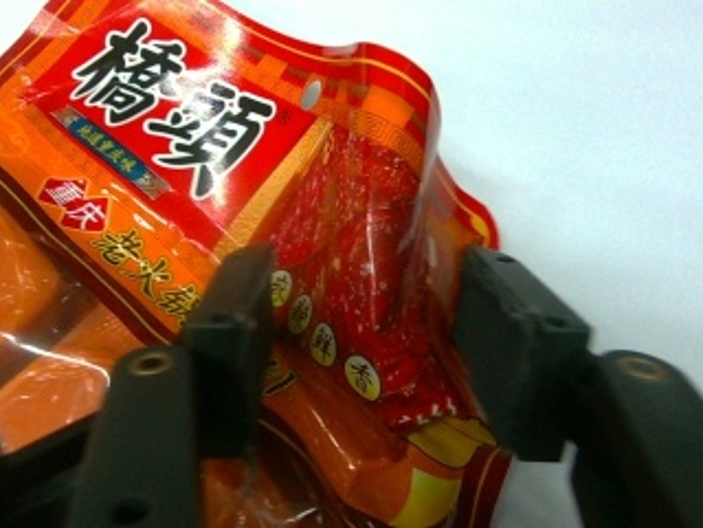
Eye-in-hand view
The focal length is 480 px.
So which is further, pixel (420, 42) or pixel (508, 372)? Answer: pixel (420, 42)
Can you tell how far pixel (16, 315) is from the camera? Answer: ~9.3 cm
what depth is pixel (286, 256) at Answer: ~9.5 cm
How far into the scene is pixel (543, 144), counting from the camera? Answer: ~13.8 cm
In this image, is pixel (554, 412) over 5 cm away from the camera? (Y/N) Answer: Y
Calculate the distance from pixel (543, 144) to pixel (554, 412). Answer: ~8.6 cm
Between pixel (286, 256) and pixel (420, 42), how far is it? Answer: ~10.2 cm
